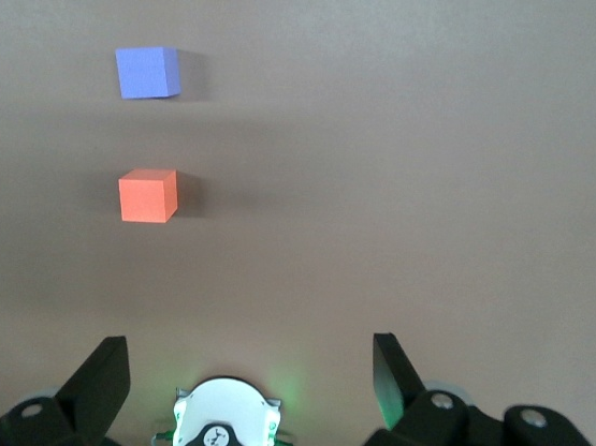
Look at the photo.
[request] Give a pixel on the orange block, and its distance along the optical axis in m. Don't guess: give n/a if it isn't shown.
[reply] <146, 195>, 0.568 m
